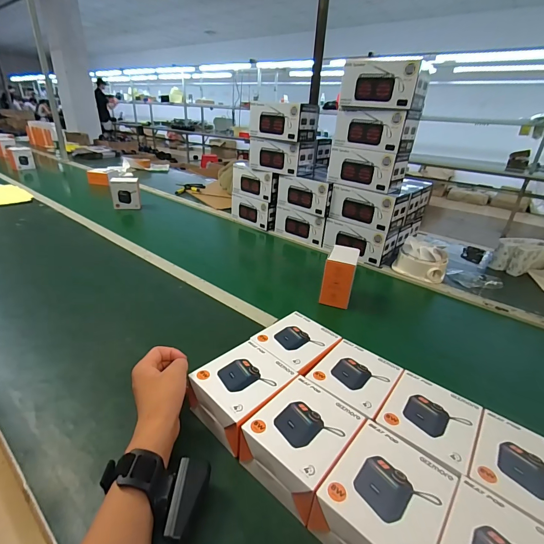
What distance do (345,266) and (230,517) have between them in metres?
0.470

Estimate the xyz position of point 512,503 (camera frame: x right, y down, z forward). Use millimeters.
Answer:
(225, 216, 292)

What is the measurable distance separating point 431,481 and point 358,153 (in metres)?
0.762

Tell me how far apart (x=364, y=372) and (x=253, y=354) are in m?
0.155

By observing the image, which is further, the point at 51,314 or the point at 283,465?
the point at 51,314

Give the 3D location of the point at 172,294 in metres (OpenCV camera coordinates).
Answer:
(-0.220, 0.050, 0.689)

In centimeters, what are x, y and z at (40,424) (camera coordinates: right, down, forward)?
(-28.7, 18.9, 38.8)

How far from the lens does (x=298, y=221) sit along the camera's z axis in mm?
1010

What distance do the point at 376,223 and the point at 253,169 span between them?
447mm

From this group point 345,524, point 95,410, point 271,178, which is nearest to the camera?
point 345,524

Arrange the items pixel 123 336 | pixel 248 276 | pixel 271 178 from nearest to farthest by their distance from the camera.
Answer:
1. pixel 123 336
2. pixel 271 178
3. pixel 248 276

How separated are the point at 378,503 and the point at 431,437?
10.6 cm

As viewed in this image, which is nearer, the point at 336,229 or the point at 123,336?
the point at 123,336

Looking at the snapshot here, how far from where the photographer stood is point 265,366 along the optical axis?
0.427 m

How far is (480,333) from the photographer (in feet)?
2.460

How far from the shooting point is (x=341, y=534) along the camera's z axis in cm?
27.9

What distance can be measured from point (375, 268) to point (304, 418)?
62.3 cm

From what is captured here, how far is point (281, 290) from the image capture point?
3.636ft

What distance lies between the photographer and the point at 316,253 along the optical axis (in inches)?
39.73

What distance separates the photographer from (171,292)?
69.5 centimetres

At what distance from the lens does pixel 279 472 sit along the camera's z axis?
32.0 centimetres

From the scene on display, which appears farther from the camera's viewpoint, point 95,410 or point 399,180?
point 399,180

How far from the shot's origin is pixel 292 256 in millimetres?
1064
